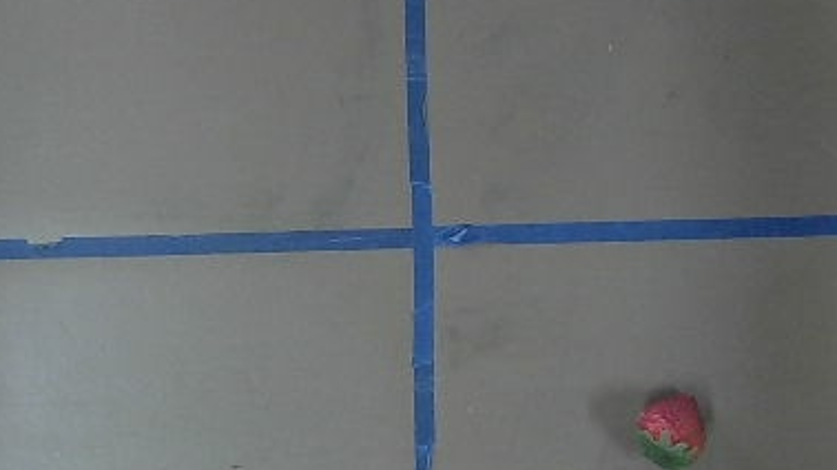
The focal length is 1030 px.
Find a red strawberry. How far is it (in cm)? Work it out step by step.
Pixel: (669, 424)
Edge pixels: (662, 397), (680, 468)
Apparent size = √((680 - 662)² + (468 - 397)²) = 73 px
True size ≈ 3.3 cm
Depth = focal length · true size / apparent size = 1030 · 3.3 / 73 = 46.6 cm
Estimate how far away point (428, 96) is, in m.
0.497
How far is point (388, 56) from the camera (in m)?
0.495
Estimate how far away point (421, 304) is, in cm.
50.0
